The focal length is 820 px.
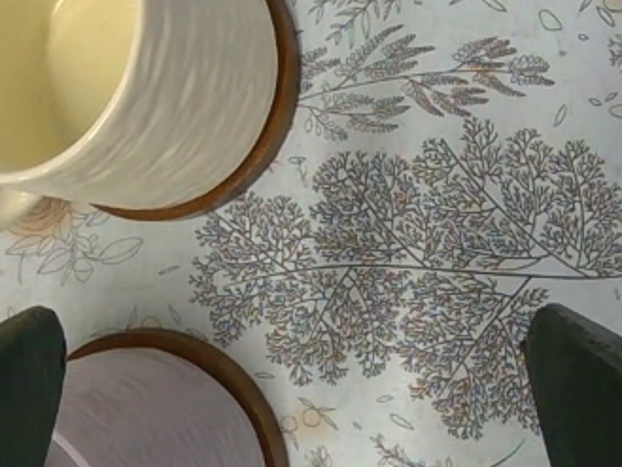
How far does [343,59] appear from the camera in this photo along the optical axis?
0.292m

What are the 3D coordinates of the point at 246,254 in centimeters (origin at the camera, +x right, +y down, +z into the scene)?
(-2.4, 0.8, 30.4)

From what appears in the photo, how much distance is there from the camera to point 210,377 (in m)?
0.295

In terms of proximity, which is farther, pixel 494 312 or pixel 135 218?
pixel 135 218

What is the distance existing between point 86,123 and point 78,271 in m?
0.062

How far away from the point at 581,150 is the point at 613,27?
41mm

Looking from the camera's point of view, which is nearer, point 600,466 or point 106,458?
point 600,466

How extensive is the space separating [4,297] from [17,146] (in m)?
0.092

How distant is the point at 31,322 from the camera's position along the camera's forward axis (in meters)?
0.134

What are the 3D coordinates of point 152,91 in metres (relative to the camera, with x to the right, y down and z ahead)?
(-0.042, -0.038, 0.217)

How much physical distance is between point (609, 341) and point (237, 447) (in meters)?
0.179

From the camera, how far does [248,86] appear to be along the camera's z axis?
0.873ft

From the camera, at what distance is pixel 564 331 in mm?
130

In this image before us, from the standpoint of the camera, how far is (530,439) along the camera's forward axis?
10.81 inches

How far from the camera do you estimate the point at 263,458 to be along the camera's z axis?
0.290 metres

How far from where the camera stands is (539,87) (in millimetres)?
272

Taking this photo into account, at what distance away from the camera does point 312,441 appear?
11.72 inches

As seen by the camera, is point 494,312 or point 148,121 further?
point 494,312

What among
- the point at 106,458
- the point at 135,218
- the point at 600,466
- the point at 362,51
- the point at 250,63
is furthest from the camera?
the point at 135,218

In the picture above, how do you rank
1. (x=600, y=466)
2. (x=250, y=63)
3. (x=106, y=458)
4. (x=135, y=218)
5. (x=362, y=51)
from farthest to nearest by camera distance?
(x=135, y=218), (x=362, y=51), (x=250, y=63), (x=106, y=458), (x=600, y=466)

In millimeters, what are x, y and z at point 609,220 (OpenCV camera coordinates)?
(97, -4, 266)

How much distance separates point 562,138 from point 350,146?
72mm

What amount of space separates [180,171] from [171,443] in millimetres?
84
